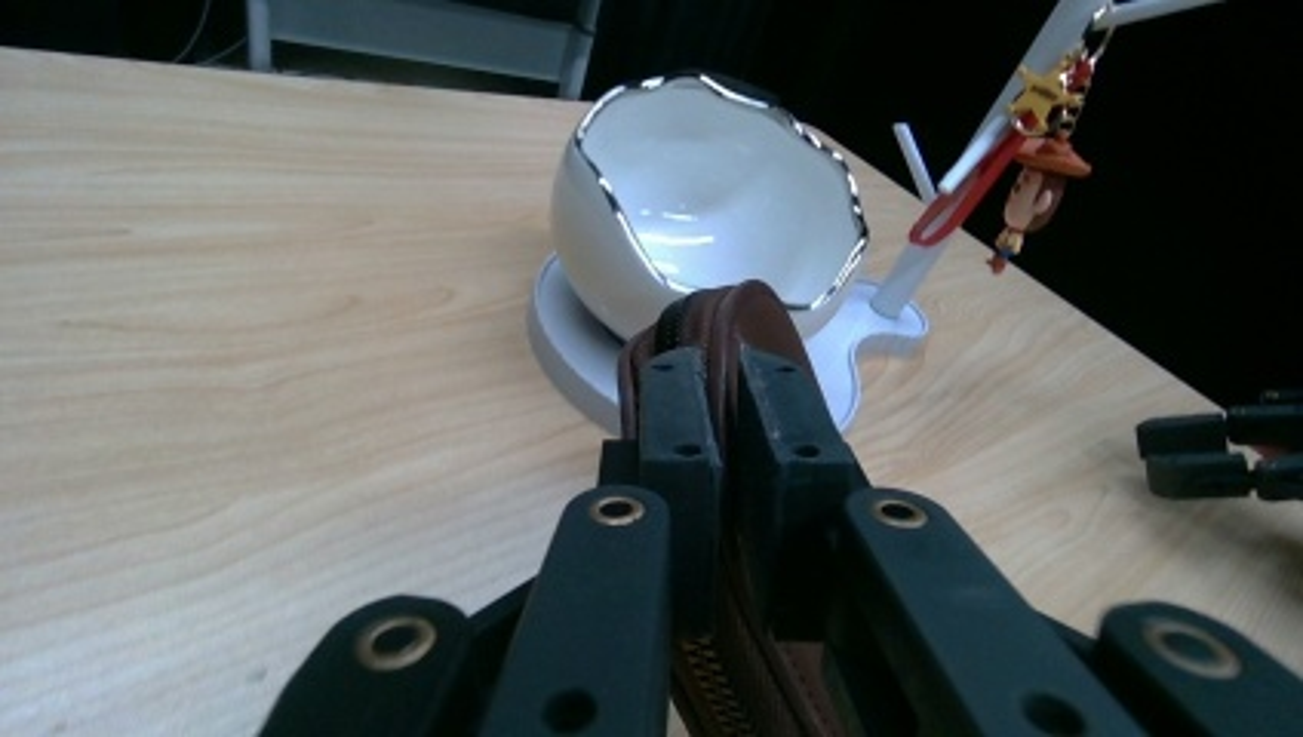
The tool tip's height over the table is 12.0 cm.
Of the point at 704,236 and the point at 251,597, the point at 251,597 is lower.
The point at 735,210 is 5.8 cm above the table.
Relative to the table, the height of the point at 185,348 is 0.0 cm.
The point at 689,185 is 6.2 cm above the table.
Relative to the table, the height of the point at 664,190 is 5.7 cm.
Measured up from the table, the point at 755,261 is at 4.7 cm.
